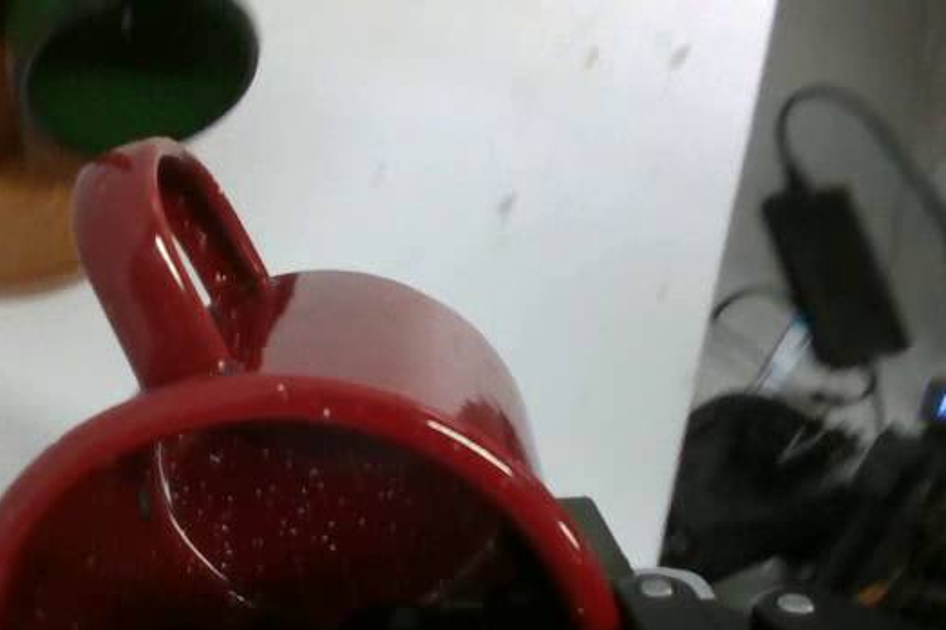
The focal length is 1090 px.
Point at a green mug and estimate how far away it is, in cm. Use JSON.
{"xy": [111, 73], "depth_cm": 38.8}
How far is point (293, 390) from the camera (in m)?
0.13
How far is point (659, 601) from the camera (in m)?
0.14
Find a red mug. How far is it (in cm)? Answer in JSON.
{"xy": [317, 460], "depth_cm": 20.8}
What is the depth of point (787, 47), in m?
1.44
